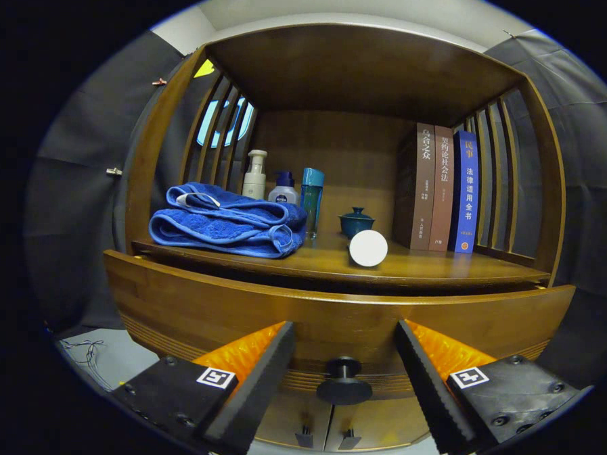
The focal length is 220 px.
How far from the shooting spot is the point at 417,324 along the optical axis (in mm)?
114

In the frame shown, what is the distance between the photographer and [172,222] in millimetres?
218

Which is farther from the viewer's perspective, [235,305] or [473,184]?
[473,184]

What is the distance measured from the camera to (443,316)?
117 mm

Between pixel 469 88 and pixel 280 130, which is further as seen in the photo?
pixel 280 130

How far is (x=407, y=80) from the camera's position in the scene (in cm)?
30.2

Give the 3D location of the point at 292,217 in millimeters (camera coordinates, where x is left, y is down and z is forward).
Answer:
(13, -13, 256)

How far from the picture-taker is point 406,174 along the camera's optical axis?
1.325ft

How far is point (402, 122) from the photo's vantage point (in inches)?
19.09

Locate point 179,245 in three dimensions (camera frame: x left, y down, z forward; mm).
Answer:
(144, 21, 226)

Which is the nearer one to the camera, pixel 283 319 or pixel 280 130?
pixel 283 319

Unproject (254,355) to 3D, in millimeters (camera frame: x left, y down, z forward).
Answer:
(30, 75, 96)

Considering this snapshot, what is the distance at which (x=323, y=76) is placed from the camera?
1.129 feet

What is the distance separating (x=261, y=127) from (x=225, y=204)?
15.27 inches

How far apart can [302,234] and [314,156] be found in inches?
10.82

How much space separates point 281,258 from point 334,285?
0.223 ft

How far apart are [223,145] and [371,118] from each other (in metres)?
0.374

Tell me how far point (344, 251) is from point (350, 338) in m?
0.170

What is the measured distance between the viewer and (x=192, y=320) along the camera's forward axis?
0.150 metres

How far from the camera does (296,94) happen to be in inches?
17.16

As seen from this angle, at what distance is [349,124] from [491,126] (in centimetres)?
34.7

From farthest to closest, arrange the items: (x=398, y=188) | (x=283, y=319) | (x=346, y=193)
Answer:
(x=346, y=193), (x=398, y=188), (x=283, y=319)

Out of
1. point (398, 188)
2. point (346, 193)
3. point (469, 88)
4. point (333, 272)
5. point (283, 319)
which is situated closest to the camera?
point (283, 319)
